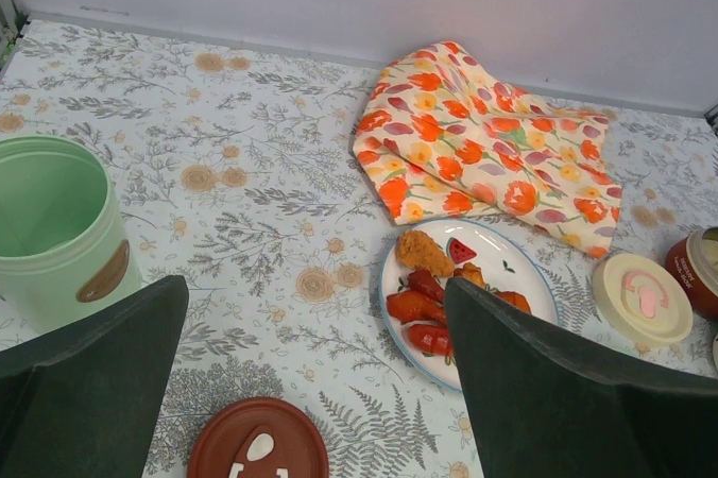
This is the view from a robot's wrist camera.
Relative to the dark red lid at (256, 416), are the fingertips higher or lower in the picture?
higher
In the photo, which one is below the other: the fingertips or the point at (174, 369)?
the point at (174, 369)
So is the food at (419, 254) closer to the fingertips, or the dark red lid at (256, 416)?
the dark red lid
